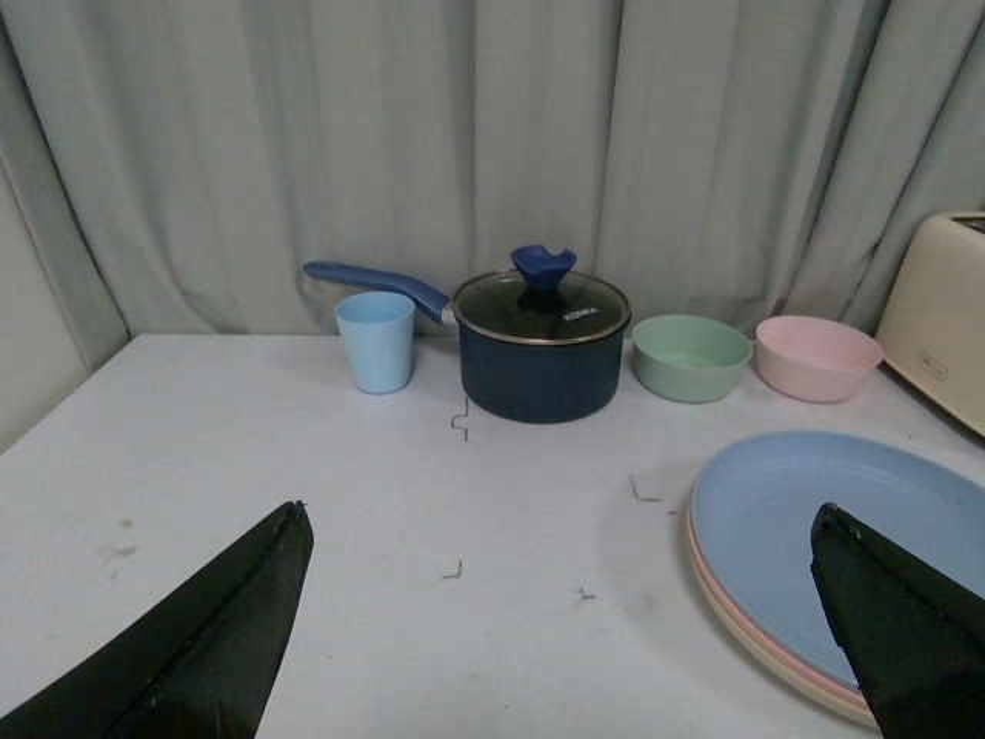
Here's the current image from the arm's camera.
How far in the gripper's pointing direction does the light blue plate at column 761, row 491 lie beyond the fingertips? 28.0 cm.
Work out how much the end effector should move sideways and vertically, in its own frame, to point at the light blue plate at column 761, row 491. 19.5 cm right / 23.7 cm down.
